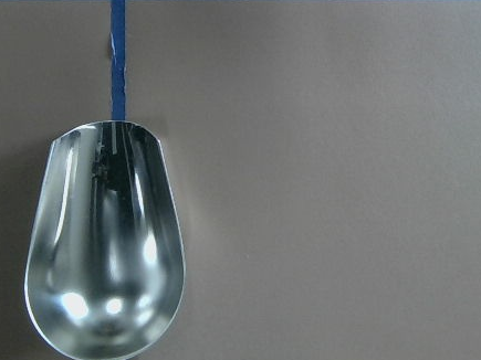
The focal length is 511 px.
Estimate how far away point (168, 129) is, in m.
0.356
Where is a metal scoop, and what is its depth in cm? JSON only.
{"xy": [104, 244], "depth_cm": 33.0}
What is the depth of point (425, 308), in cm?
36.3
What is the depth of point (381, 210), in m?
0.362
